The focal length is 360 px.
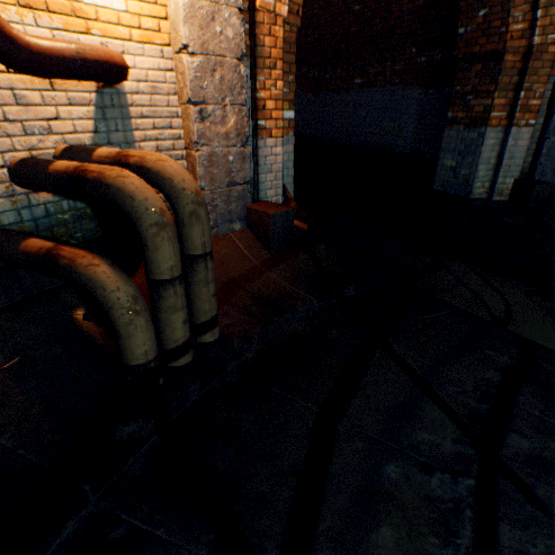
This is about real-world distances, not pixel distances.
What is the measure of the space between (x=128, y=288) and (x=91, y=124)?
5.30 feet

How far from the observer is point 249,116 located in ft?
12.3

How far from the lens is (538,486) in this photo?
1.76m

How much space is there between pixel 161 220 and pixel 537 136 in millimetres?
6188

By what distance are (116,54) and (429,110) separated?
662cm

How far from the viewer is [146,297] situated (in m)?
3.02

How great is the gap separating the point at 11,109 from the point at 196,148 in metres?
1.41

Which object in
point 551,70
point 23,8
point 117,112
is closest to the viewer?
point 23,8

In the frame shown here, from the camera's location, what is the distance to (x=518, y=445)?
1.99 m

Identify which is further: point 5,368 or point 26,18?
point 26,18

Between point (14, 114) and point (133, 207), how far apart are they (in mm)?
1212

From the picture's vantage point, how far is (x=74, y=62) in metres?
2.30

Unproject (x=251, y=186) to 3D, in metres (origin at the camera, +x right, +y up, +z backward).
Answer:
(-0.30, 1.06, -4.26)

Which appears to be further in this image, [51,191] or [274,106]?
[274,106]

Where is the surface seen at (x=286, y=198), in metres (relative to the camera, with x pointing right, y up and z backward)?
(0.12, 0.98, -4.54)

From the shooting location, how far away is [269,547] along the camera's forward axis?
1.53 metres

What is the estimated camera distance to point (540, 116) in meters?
5.49

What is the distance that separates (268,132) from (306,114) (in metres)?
9.05

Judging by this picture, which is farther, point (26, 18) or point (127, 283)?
point (26, 18)

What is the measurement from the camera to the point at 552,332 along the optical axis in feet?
12.0

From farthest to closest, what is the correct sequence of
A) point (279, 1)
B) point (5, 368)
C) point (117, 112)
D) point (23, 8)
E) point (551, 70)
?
point (551, 70), point (279, 1), point (117, 112), point (23, 8), point (5, 368)

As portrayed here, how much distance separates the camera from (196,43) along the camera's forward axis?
3145 mm

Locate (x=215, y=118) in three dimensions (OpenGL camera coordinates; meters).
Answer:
(-0.58, 1.50, -3.48)
